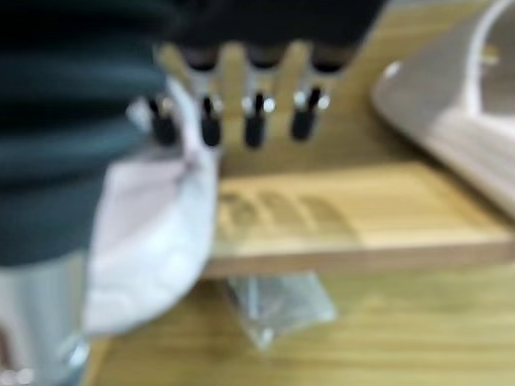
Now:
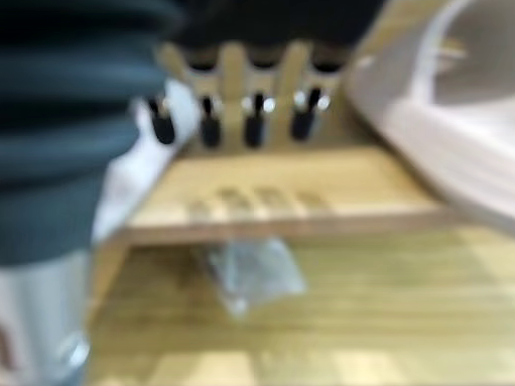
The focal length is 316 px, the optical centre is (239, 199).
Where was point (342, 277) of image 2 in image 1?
[376, 303]
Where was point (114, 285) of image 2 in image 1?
hidden
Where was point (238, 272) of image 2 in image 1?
[260, 297]
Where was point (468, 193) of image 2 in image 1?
out of view
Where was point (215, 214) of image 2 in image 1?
[242, 245]
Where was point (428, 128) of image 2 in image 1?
[490, 140]
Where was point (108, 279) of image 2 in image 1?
hidden
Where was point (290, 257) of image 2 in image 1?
[317, 281]
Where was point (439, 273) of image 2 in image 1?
[486, 297]
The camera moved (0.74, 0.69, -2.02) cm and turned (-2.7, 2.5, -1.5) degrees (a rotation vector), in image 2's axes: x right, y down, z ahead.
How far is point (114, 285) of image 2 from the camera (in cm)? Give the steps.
In image 1: hidden, so can't triangulate
Depth ≈ 36.8 cm
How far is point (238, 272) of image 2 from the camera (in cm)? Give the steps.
In image 1: (260, 297)
Lens distortion: small
Without the rotation = (260, 297) rotated by (2.7, -2.5, 1.5) degrees = (244, 281)
Disparity in y = 281 - 272 = 9 px, too small to triangulate
Depth ≈ 36.1 cm
